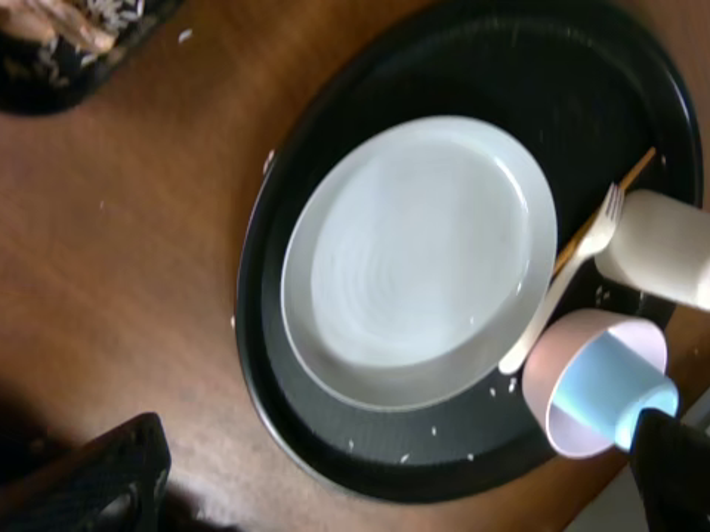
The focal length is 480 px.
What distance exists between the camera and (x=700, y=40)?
1.061ft

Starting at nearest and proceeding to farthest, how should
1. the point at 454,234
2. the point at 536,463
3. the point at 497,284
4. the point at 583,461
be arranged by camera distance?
the point at 454,234
the point at 497,284
the point at 536,463
the point at 583,461

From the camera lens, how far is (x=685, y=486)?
0.240ft

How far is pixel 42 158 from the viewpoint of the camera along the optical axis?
0.223m

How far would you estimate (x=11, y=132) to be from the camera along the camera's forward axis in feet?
0.709

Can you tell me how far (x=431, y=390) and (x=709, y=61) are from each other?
0.321m

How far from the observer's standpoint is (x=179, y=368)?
278mm

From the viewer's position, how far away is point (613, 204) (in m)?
0.327

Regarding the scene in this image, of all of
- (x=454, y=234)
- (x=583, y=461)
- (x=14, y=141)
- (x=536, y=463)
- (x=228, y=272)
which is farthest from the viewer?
(x=583, y=461)

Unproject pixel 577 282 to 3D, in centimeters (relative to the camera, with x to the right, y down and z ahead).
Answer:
(17.4, 1.3, 35.9)

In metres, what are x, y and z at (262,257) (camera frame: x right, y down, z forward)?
(-0.047, -0.004, 0.257)

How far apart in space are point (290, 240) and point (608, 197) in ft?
0.751

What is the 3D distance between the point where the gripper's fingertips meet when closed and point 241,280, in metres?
0.176

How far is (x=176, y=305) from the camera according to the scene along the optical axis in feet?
0.871

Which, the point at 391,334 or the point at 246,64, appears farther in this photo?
the point at 391,334

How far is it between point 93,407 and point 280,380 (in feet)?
0.321

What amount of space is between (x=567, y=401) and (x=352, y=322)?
178mm

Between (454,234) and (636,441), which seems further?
(454,234)

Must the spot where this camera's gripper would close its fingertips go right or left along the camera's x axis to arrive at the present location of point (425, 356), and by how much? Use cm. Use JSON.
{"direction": "right", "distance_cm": 4.0}

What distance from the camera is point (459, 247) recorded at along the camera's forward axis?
0.304 meters

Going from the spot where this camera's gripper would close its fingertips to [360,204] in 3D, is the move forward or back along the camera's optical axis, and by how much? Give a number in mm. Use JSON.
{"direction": "forward", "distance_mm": 176}

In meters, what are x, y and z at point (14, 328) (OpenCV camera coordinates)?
(-0.161, 0.030, 0.243)

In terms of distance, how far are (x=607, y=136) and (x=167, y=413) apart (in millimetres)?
334

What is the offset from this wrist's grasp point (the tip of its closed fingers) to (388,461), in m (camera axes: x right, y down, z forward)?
(0.016, 0.111, 0.259)

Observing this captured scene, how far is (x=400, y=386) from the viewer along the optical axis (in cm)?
32.1

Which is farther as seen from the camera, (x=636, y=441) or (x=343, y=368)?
(x=343, y=368)

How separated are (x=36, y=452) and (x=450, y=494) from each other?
0.276m
